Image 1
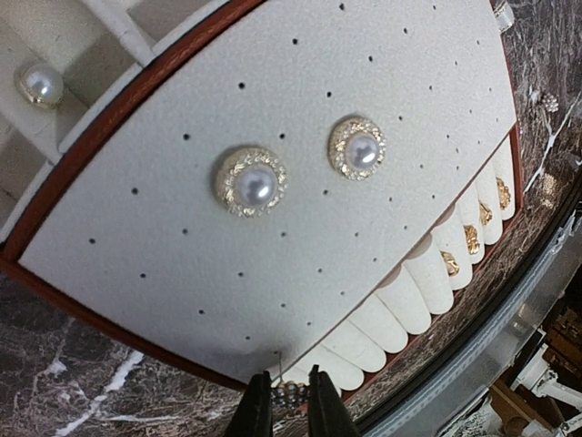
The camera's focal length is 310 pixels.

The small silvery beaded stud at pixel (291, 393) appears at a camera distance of 0.08m.
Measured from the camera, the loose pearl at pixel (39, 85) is 0.04m away.
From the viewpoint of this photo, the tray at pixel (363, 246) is 0.09m away.
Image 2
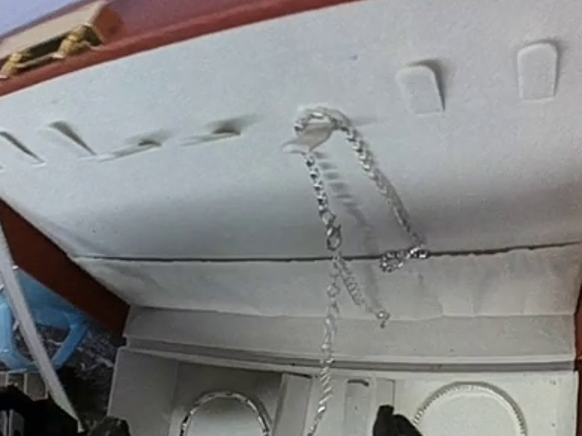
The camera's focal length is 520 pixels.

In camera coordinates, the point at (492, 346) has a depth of 0.19m.
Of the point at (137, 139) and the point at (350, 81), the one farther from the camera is the point at (137, 139).
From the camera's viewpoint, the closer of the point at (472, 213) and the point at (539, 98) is the point at (539, 98).
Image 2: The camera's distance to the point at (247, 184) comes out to 0.15m.
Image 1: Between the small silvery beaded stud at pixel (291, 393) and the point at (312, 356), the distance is 0.03m.
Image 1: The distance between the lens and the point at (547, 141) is 0.18m.
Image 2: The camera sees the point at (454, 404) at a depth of 0.24m.
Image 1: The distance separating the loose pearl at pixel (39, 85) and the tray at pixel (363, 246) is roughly 0.09m.
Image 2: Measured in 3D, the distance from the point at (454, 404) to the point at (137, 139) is 0.20m.
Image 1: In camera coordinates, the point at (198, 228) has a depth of 0.07m.
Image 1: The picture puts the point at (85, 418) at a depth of 0.10m.
